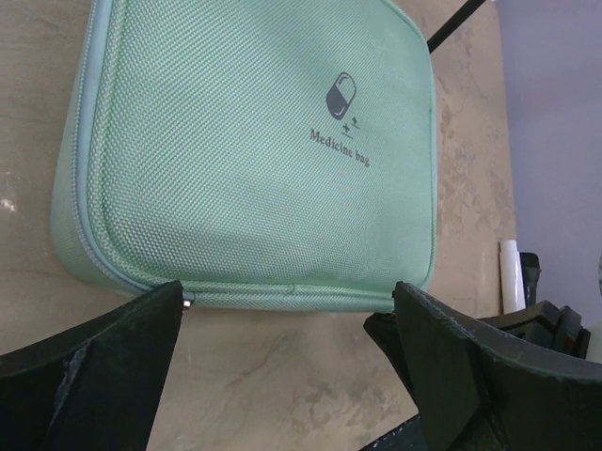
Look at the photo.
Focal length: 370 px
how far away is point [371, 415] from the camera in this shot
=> Approximately 371 mm
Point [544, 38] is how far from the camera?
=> Approximately 725 mm
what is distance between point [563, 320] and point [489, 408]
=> Approximately 172 mm
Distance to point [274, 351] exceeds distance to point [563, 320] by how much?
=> Approximately 87 mm
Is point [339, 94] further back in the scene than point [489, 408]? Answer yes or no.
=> Yes
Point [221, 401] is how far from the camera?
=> Approximately 257 mm
